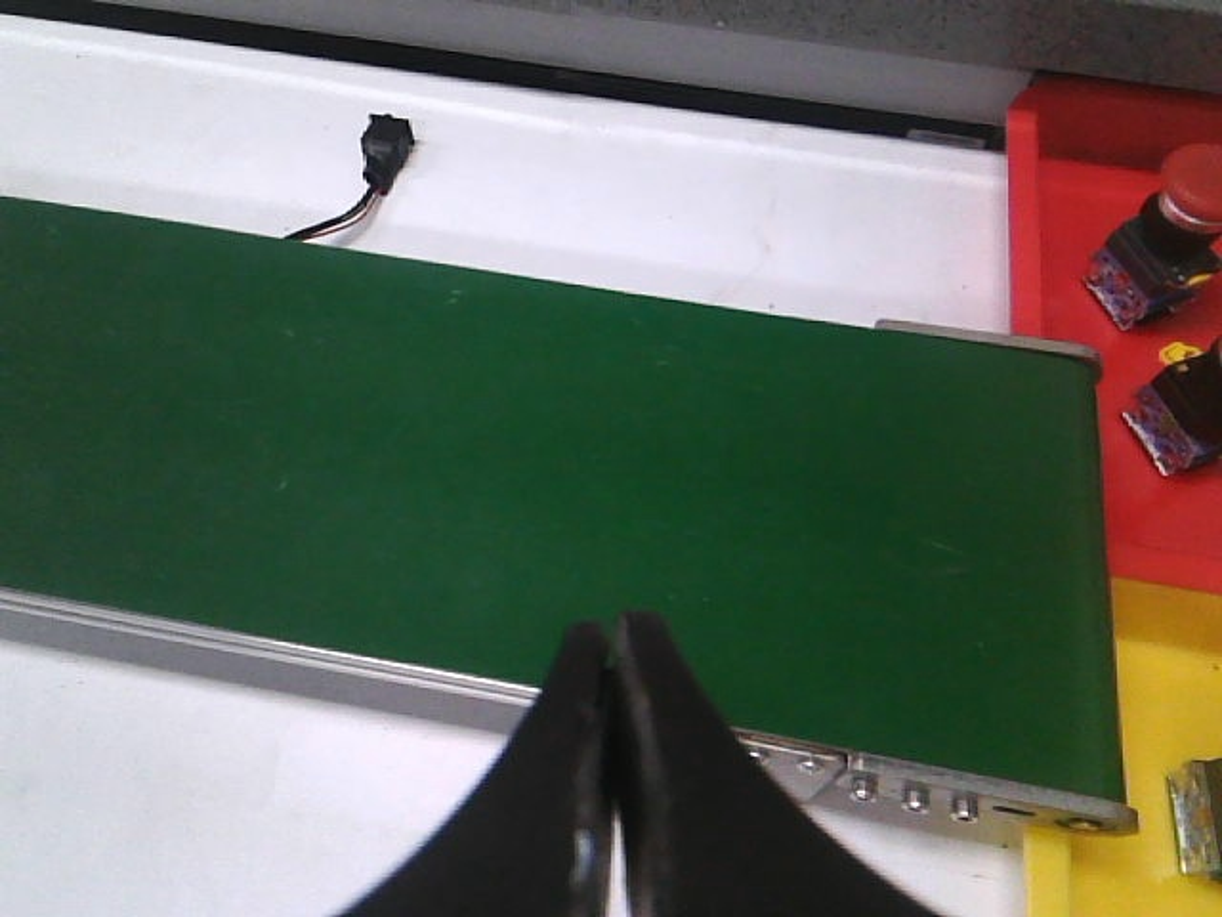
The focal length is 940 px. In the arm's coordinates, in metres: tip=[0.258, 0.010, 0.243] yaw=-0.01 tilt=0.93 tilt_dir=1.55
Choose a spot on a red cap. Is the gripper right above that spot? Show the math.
Red cap: at (1194, 167)
Spot straight below the gripper: (624, 882)
Gap right in the image ≈ 0.222 m
Gap up in the image ≈ 0.243 m
Image right, in the arm's axes = (cos(yaw), sin(yaw)) = (cos(-0.01), sin(-0.01)) = (1.000, -0.010)
Image up, in the arm's axes = (-sin(yaw), cos(yaw)) = (0.010, 1.000)
Move = gap right × image right + gap up × image up = 0.222 × (1.000, -0.010) + 0.243 × (0.010, 1.000) = (0.224, 0.241) m
Target = tip + move = (0.258, 0.010) + (0.224, 0.241) = (0.482, 0.251) m
Length of the move = √(0.224² + 0.241²) = 0.329 m
Lined up (within 0.02 m)? 0.329 ≥ 0.02, so no
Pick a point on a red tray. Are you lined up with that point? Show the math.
Red tray: at (1093, 142)
Spot straight below the gripper: (624, 882)
Gap right in the image ≈ 0.230 m
Gap up in the image ≈ 0.325 m
Image right, in the arm's axes = (cos(yaw), sin(yaw)) = (cos(-0.01), sin(-0.01)) = (1.000, -0.010)
Image up, in the arm's axes = (-sin(yaw), cos(yaw)) = (0.010, 1.000)
Move = gap right × image right + gap up × image up = 0.230 × (1.000, -0.010) + 0.325 × (0.010, 1.000) = (0.233, 0.323) m
Target = tip + move = (0.258, 0.010) + (0.233, 0.323) = (0.491, 0.333) m
Length of the move = √(0.233² + 0.323²) = 0.398 m
Lined up (within 0.02 m)? 0.398 ≥ 0.02, so no
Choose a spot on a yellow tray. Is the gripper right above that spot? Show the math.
Yellow tray: at (1169, 629)
Spot straight below the gripper: (624, 882)
Gap right in the image ≈ 0.198 m
Gap up in the image ≈ 0.089 m
Image right, in the arm's axes = (cos(yaw), sin(yaw)) = (cos(-0.01), sin(-0.01)) = (1.000, -0.010)
Image up, in the arm's axes = (-sin(yaw), cos(yaw)) = (0.010, 1.000)
Move = gap right × image right + gap up × image up = 0.198 × (1.000, -0.010) + 0.089 × (0.010, 1.000) = (0.199, 0.087) m
Target = tip + move = (0.258, 0.010) + (0.199, 0.087) = (0.457, 0.097) m
Length of the move = √(0.199² + 0.087²) = 0.217 m
Lined up (within 0.02 m)? 0.217 ≥ 0.02, so no
